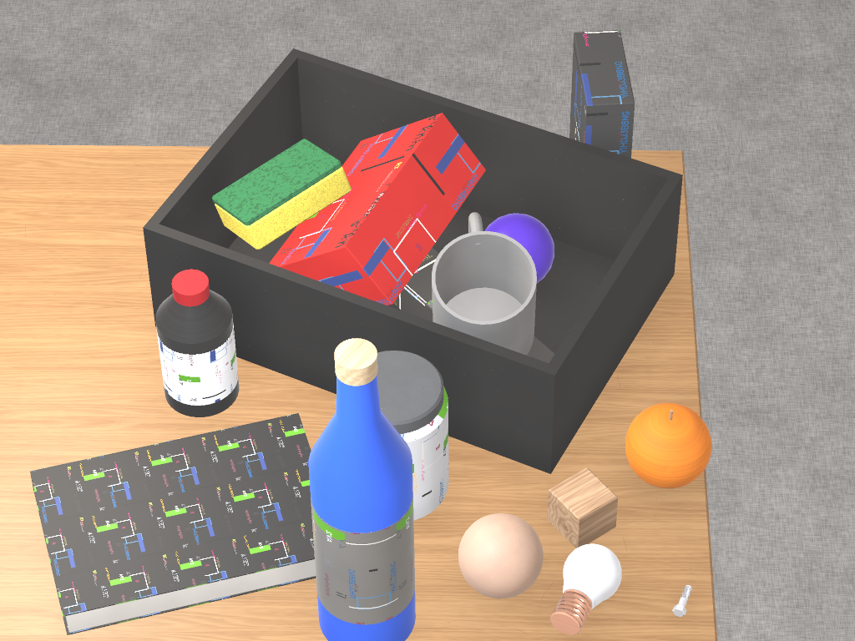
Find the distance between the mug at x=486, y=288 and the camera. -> 7.0 feet
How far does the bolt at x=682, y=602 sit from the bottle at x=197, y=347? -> 1.5 feet
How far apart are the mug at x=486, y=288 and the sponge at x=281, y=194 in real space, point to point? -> 0.6 feet
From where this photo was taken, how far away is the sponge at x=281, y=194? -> 7.0 feet
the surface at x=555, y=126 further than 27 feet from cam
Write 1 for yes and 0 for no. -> 0
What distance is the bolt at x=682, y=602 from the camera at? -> 6.4 feet
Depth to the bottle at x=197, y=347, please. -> 6.7 feet
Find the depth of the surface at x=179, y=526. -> 6.6 feet
